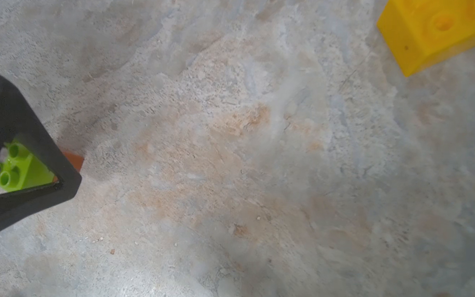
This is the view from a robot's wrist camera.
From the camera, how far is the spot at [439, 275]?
4.7 inches
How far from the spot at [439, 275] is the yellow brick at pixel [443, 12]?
4.2 inches
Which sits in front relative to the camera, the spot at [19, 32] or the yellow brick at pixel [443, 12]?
The yellow brick at pixel [443, 12]
